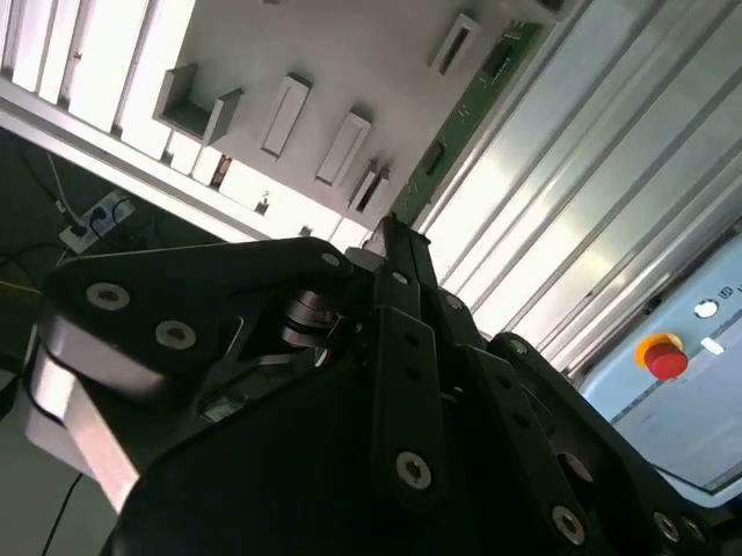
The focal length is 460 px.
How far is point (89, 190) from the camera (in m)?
1.240
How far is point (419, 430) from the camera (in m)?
0.073
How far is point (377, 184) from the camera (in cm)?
32.6
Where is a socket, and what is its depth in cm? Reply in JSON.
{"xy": [78, 243], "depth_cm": 127.7}
